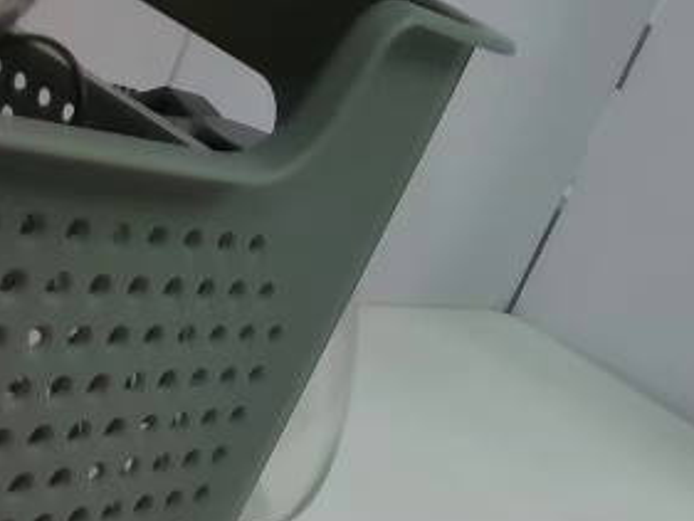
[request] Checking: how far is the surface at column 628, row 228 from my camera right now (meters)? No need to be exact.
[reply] 0.97
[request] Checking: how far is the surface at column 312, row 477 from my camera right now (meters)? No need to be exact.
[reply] 0.52
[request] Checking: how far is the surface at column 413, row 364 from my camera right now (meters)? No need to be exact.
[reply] 0.80
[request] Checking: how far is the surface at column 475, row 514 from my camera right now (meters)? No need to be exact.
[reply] 0.63
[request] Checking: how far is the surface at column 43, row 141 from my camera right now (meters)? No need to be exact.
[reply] 0.23
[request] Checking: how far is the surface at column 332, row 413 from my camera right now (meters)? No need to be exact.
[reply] 0.52
